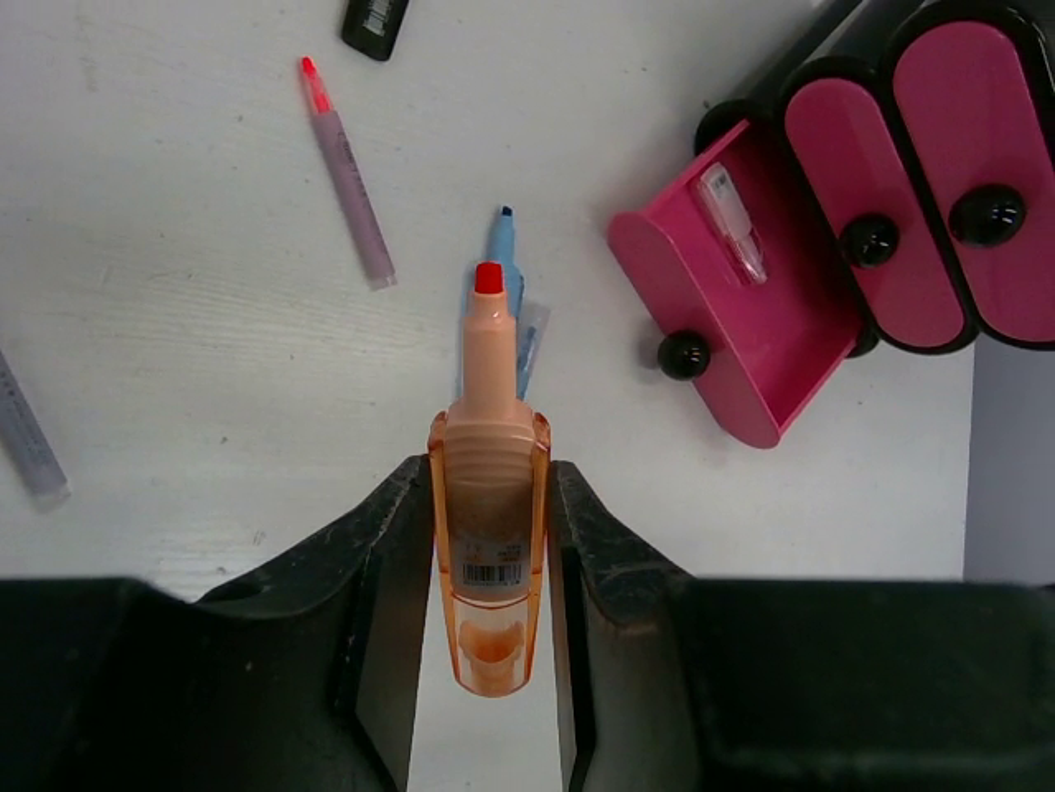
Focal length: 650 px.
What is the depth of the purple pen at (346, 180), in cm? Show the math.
Physical span ~ 10.4 cm
Edge pixels: (304, 59), (384, 286)
Span in the image = sqrt((384 - 304)**2 + (286 - 59)**2) = 241 px
Depth = focal length * physical span / span in the image = 650 * 10.4 / 241 = 28.0 cm
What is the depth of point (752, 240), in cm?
41.1
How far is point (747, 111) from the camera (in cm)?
37.0
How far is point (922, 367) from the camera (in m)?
0.57
